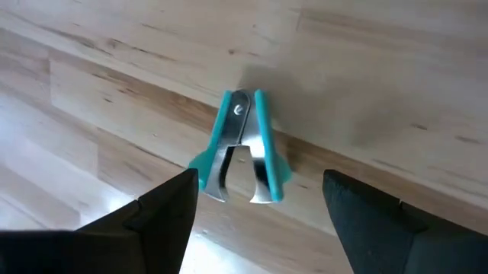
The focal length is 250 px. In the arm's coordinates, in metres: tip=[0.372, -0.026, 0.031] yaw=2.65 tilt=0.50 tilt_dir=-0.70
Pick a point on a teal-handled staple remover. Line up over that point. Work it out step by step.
Teal-handled staple remover: at (242, 129)
Where the gripper would land: (274, 176)
Offset right in the picture: about -0.019 m
Offset up in the picture: about 0.020 m
Picture right, in the arm's axes = (cos(yaw), sin(yaw)) = (cos(2.65), sin(2.65)) = (-0.882, 0.472)
Picture up, in the arm's axes = (-sin(yaw), cos(yaw)) = (-0.472, -0.882)
Move = offset right * picture right + offset up * picture up = -0.019 * (-0.882, 0.472) + 0.020 * (-0.472, -0.882) = (0.007, -0.027) m
New position = tip + move = (0.372, -0.026) + (0.007, -0.027) = (0.379, -0.053) m
Length of the move = sqrt(0.007^2 + (-0.027)^2) = 0.028 m
Already lined up (within 0.02 m)? 0.028 >= 0.02, so no
